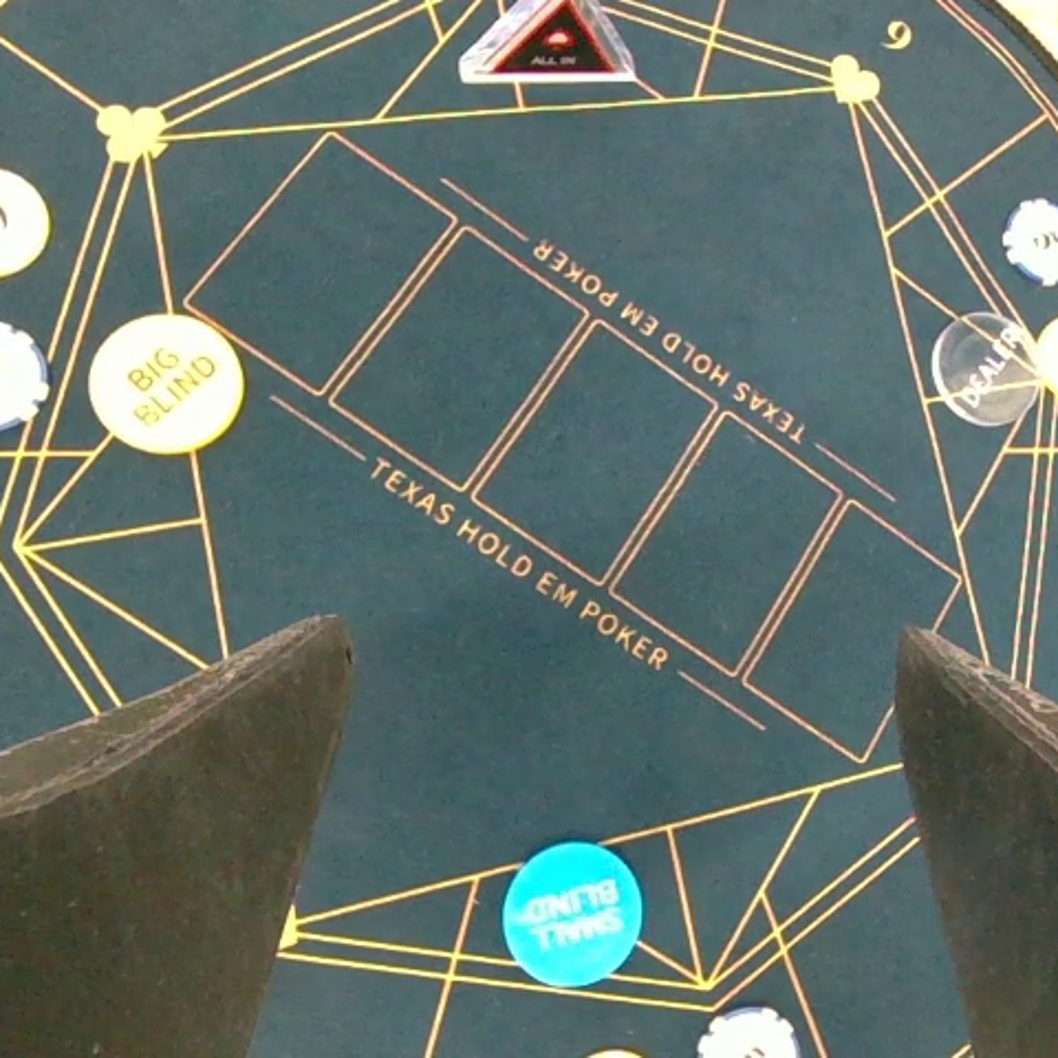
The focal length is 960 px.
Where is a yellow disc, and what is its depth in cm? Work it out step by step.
Pixel: (162, 373)
Endpoints: (89, 384), (243, 384)
Apparent size = 243 - 89 = 154 px
Real size ~ 5.2 cm
Depth = focal length * real size / apparent size = 960 * 5.2 / 154 = 32.4 cm
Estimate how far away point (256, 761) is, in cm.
11.7
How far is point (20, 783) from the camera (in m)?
0.083
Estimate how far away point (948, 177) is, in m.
0.426
